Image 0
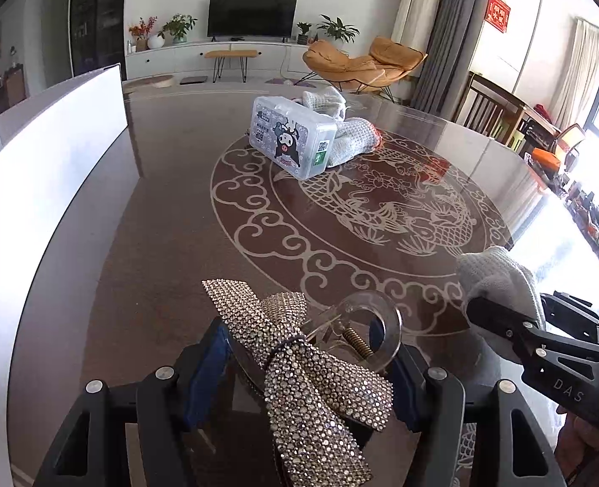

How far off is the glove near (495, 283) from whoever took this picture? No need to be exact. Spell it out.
five inches
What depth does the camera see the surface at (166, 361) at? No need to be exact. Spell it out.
five inches
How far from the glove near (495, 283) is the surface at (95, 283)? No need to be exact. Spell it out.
eleven inches
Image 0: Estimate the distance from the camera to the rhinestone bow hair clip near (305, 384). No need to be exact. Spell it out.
three inches
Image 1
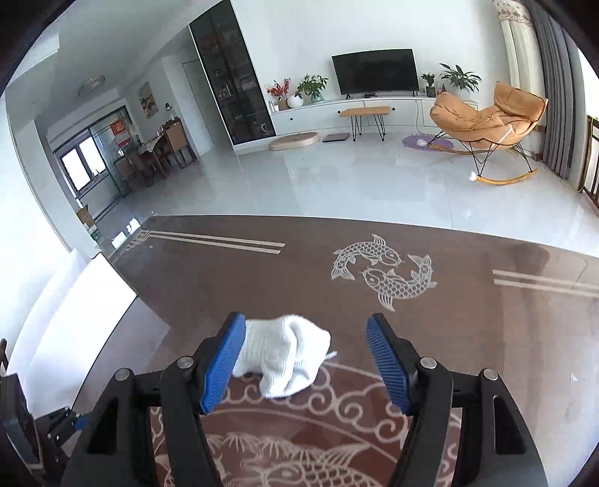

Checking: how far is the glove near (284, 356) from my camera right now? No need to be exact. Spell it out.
six inches
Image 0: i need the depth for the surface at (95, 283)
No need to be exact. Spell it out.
six inches
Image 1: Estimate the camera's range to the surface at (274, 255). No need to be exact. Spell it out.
twelve inches
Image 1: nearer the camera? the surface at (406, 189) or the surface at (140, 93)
the surface at (406, 189)
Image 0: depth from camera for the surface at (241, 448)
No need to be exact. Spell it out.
four inches
